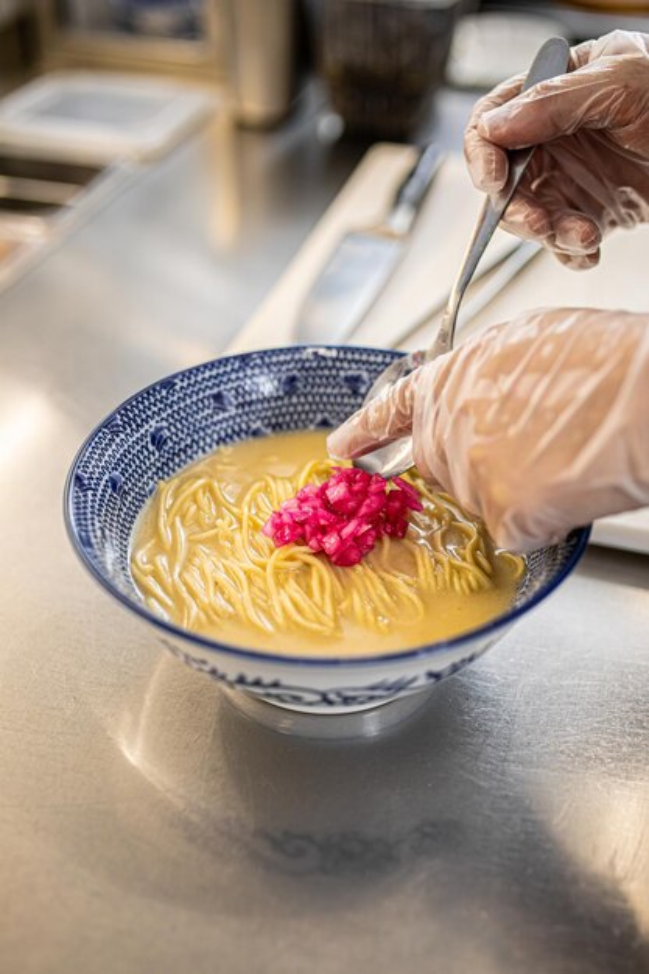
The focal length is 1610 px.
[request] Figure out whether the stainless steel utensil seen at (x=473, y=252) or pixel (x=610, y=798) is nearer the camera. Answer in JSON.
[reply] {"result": "pixel (x=610, y=798)"}
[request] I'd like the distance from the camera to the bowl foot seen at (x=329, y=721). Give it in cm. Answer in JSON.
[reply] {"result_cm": 60.4}
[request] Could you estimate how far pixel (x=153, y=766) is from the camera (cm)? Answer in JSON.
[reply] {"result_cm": 59.4}
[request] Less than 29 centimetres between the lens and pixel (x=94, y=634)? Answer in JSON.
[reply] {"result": false}
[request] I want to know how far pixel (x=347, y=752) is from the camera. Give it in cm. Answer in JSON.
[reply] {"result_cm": 59.6}
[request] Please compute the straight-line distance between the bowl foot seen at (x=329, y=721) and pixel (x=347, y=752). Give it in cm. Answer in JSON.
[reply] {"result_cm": 1.5}
